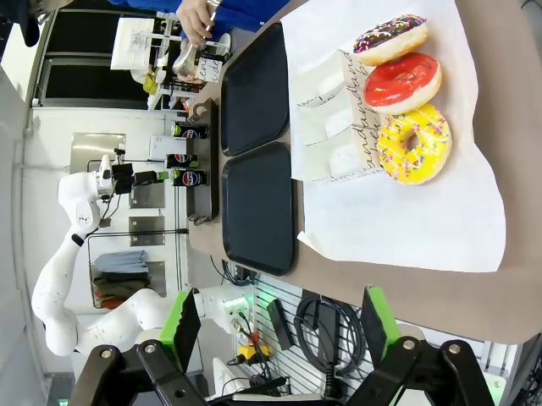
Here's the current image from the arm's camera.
Q1. Could you check which is nearer to the camera, the point at x=158, y=272 or the point at x=63, y=149?
A1. The point at x=63, y=149

Q2. Could you check which is nearer to the camera, the point at x=478, y=46 or the point at x=98, y=372?
A2. The point at x=98, y=372

Q3. Could you check which is nearer to the camera, the point at x=517, y=297 or the point at x=447, y=103?
A3. The point at x=517, y=297

Q4. Depth estimate for the point at x=467, y=167, please. Report lengths in millimeters. No need to be exact. Spell it out.
A4. Two hundred sixty-five millimetres

Q5. Distance of the point at x=447, y=103 relative to the point at x=98, y=372? Report lengths in millimeters. No need to be exact. Spell it out.
A5. Three hundred sixty millimetres

